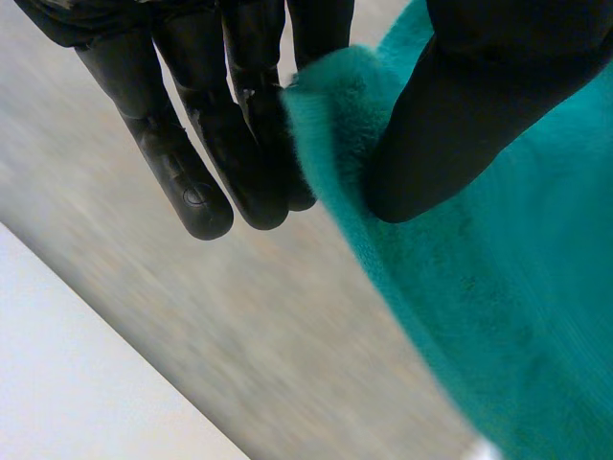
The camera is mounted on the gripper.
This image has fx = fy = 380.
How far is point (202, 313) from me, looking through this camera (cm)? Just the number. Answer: 60.6
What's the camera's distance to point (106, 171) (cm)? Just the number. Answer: 63.8
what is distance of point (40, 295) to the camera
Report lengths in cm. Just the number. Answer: 60.6
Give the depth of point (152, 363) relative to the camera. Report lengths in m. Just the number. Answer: 0.608
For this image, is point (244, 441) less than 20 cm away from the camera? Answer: Nope
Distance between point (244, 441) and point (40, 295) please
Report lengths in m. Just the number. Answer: 0.404
